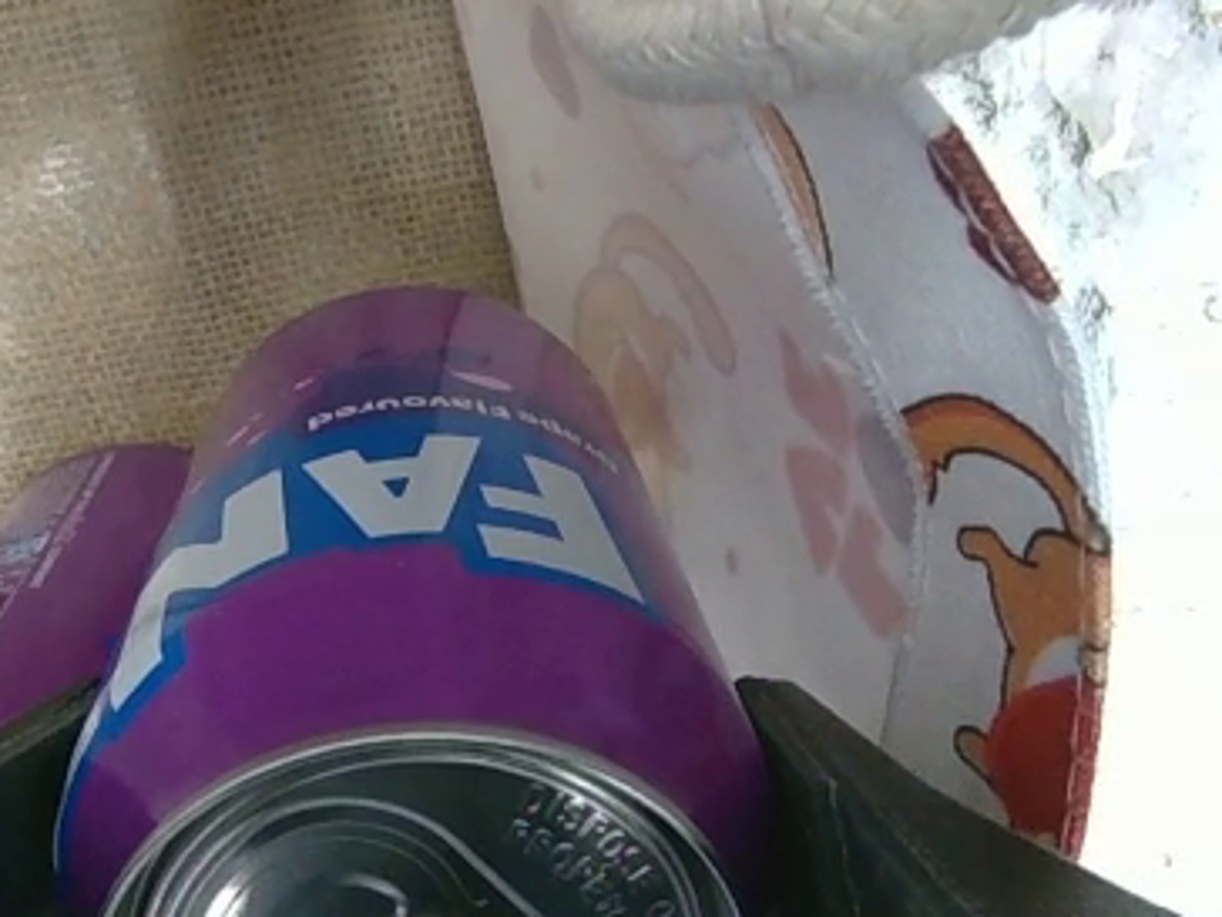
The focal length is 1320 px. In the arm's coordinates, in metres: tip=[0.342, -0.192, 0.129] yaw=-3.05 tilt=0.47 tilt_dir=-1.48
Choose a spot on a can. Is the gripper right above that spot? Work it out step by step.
Can: pixel (411, 824)
Spot straight below the gripper: (432, 712)
Gap right in the picture ≈ 0.000 m
Gap up in the picture ≈ 0.016 m (measured parallel to the ground, though from here the point appears below the landing spot)
Picture right, in the arm's axes = (cos(yaw), sin(yaw)) = (cos(-3.05), sin(-3.05)) = (-0.996, -0.091)
Picture up, in the arm's axes = (-sin(yaw), cos(yaw)) = (0.091, -0.996)
Move = gap right * picture right + gap up * picture up = 0.000 * (-0.996, -0.091) + 0.016 * (0.091, -0.996) = (0.001, -0.016) m
Goal = tip + move = (0.342, -0.192) + (0.001, -0.016) = (0.343, -0.208) m
Length of the move = sqrt(0.001^2 + (-0.016)^2) = 0.016 m
Lined up (within 0.02 m)? 0.016 < 0.02, so yes
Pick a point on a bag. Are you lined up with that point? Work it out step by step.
Bag: pixel (129, 78)
Spot straight below the gripper: (432, 712)
Gap right in the picture ≈ -0.054 m
Gap up in the picture ≈ 0.061 m
Picture right, in the arm's axes = (cos(yaw), sin(yaw)) = (cos(-3.05), sin(-3.05)) = (-0.996, -0.091)
Picture up, in the arm's axes = (-sin(yaw), cos(yaw)) = (0.091, -0.996)
Move = gap right * picture right + gap up * picture up = -0.054 * (-0.996, -0.091) + 0.061 * (0.091, -0.996) = (0.059, -0.056) m
Goal = tip + move = (0.342, -0.192) + (0.059, -0.056) = (0.401, -0.248) m
Length of the move = sqrt(0.059^2 + (-0.056)^2) = 0.081 m
Lined up (within 0.02 m)? 0.081 >= 0.02, so no
